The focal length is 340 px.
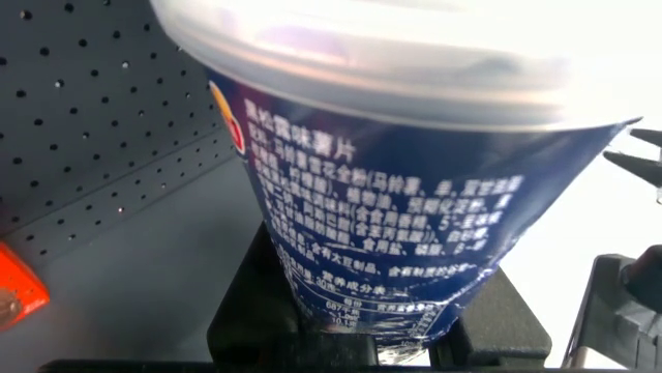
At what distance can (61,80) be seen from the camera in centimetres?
24.7

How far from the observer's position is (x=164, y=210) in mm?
389

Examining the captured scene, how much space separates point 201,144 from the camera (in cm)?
39.2

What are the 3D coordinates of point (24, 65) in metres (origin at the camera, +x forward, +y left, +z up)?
(0.226, 0.208, 0.085)

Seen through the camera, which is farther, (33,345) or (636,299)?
(636,299)

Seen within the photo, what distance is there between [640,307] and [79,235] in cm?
68.9

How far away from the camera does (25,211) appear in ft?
0.914

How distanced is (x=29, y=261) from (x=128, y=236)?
82 millimetres

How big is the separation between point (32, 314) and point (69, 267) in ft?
0.153

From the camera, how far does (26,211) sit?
279 millimetres

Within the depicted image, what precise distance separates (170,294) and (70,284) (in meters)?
0.090

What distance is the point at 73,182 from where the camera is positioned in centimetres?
29.6

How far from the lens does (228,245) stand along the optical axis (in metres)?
0.394

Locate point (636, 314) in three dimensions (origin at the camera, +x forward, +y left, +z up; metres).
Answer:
(0.452, -0.409, -0.165)

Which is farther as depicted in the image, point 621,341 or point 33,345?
point 621,341

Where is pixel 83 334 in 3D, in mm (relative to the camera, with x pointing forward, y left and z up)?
(308, 229, -131)

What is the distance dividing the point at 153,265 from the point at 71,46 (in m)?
0.217

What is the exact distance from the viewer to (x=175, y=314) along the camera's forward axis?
1.116 feet

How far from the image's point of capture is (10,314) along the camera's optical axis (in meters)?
0.292

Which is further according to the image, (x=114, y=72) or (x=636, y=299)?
(x=636, y=299)

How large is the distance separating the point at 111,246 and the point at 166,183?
0.085 meters
